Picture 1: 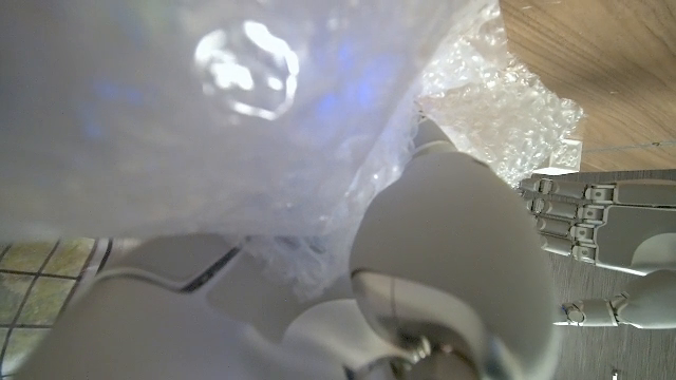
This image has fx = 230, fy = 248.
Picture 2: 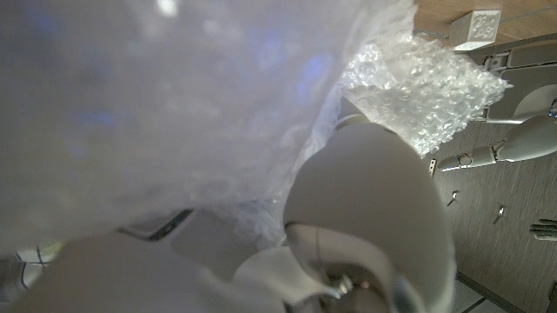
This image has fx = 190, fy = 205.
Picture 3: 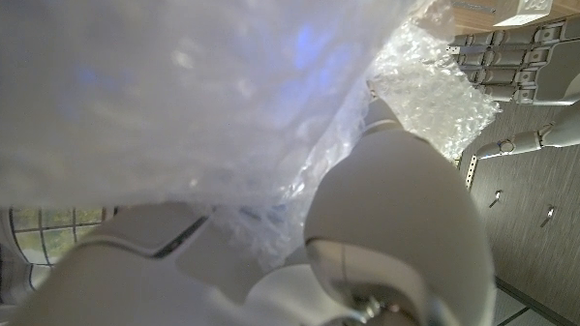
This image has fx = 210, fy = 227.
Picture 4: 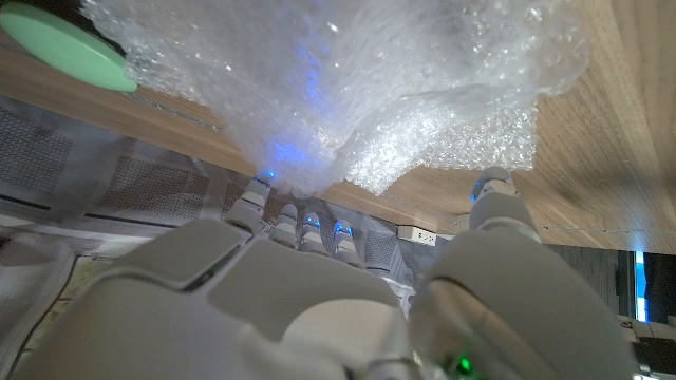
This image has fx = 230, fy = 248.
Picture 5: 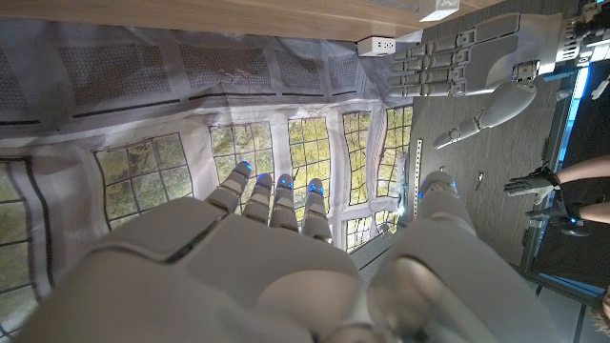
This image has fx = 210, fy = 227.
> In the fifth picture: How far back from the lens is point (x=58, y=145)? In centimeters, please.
41.4 centimeters
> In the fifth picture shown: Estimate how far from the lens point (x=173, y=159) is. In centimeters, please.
47.3 centimeters
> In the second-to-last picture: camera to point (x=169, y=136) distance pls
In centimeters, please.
42.1 centimeters
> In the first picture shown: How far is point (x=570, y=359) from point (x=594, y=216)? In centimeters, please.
197.5 centimeters
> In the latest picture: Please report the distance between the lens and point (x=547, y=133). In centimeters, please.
148.5 centimeters
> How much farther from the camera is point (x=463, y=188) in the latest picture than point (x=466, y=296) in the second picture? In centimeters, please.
37.1 centimeters
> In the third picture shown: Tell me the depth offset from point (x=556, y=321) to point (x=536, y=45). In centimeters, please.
-109.1 centimeters
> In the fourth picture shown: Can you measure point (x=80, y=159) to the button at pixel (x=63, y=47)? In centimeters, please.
43.1 centimeters
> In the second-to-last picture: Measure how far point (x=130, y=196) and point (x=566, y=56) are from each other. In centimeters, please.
64.4 centimeters
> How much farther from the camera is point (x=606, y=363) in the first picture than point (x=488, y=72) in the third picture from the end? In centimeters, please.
114.7 centimeters
